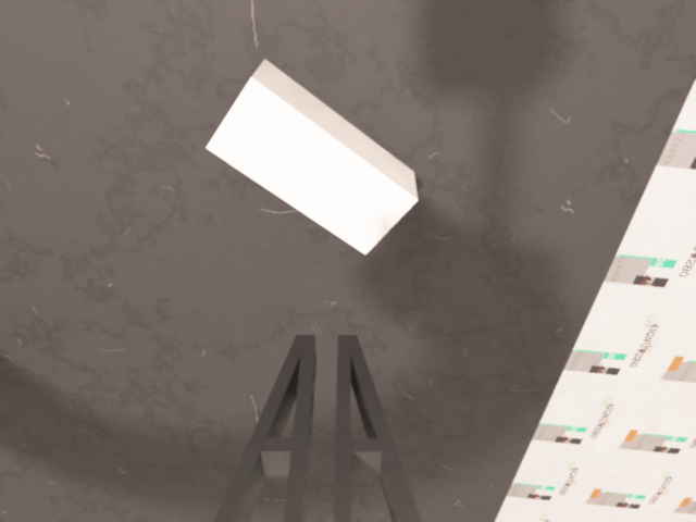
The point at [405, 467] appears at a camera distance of 15.1 inches.
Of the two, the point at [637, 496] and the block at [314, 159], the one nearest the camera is the block at [314, 159].
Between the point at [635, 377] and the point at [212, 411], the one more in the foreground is the point at [212, 411].
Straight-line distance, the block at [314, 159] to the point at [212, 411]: 8.5 inches.
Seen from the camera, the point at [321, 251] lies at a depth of 11.1 inches.
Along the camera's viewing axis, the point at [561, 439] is 63.8 inches out.
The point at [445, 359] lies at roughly 12.6 inches from the camera.
